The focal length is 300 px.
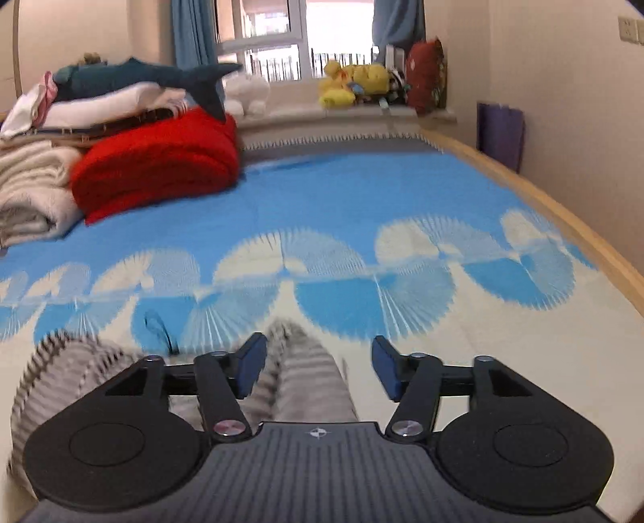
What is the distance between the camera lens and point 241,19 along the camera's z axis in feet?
5.107

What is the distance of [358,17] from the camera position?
62.94 inches

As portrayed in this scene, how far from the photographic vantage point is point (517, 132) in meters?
0.996

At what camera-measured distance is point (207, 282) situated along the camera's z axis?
529 millimetres

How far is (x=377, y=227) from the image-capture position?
2.069ft

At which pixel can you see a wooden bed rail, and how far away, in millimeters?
(564, 217), 548 millimeters

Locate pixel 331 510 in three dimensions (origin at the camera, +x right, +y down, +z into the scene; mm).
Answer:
(2, 38, 36)

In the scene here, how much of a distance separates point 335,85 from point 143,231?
1.103 m

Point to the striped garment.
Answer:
(306,382)

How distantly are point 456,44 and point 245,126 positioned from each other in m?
1.087

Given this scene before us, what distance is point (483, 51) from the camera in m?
1.016

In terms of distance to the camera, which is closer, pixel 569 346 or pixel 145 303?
pixel 569 346

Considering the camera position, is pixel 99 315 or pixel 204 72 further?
pixel 204 72

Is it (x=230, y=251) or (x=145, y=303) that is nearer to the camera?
(x=145, y=303)

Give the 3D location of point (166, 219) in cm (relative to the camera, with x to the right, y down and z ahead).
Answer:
(-43.3, -14.5, 77.0)

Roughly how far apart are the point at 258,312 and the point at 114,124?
0.861m

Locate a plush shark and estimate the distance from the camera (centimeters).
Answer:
(141, 77), 76.4 centimeters

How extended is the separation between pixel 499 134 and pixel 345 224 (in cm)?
93.1

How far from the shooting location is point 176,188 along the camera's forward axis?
84.3 centimetres

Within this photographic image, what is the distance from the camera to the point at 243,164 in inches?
42.45
